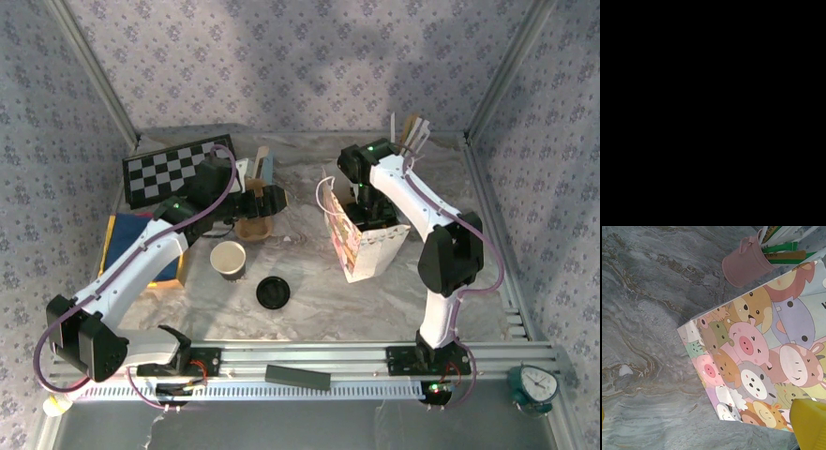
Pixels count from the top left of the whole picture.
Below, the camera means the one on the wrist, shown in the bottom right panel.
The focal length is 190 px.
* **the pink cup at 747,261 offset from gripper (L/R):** right: 4.8 inches
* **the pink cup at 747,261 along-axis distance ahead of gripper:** 15.6 inches
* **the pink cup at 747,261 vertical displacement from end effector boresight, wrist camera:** up: 2.0 inches
